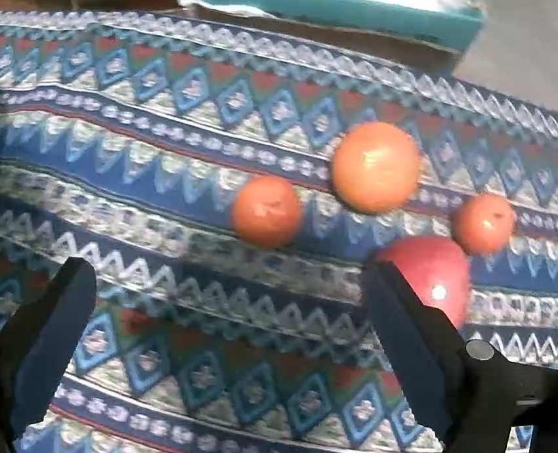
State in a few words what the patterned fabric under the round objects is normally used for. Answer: Covering a surface
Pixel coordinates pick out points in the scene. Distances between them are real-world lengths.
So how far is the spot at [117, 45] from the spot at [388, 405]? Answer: In the real scene, the spot at [117, 45] and the spot at [388, 405] are separated by 353 mm, point to point.
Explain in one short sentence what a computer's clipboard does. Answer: It temporarily stores copied or cut data so that it can be pasted elsewhere.
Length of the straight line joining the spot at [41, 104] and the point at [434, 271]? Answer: Going straight from the spot at [41, 104] to the point at [434, 271] covers 313 mm.
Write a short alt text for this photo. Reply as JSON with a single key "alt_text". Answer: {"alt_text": "Dark gripper fingers over a blue patterned cloth with several round orange and red fruit-like objects on it"}
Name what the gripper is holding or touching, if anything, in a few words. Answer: Possibly touching the round red object
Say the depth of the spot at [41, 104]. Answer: The camera is separated from the spot at [41, 104] by 277 mm.
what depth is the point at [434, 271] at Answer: The picture puts the point at [434, 271] at a depth of 223 mm.
